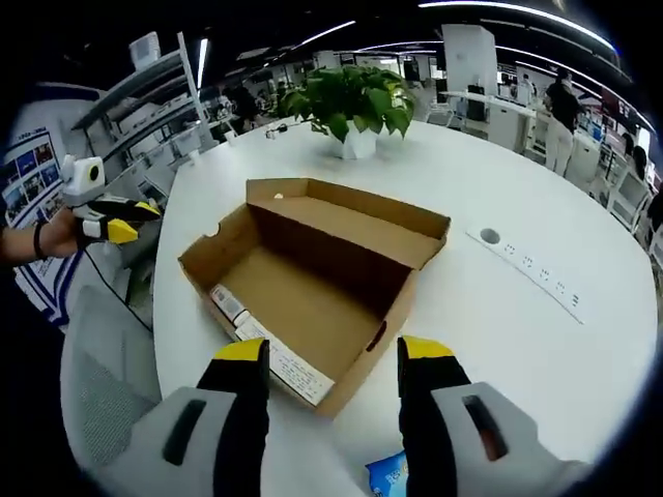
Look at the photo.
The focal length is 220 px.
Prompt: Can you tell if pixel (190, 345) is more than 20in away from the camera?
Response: No

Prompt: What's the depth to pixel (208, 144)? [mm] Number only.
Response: 1752

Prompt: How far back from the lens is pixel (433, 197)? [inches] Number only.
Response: 16.5

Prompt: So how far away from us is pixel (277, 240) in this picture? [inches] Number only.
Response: 14.0

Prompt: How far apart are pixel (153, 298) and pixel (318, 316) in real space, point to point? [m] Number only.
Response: 0.374

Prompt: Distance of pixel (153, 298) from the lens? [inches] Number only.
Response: 13.5

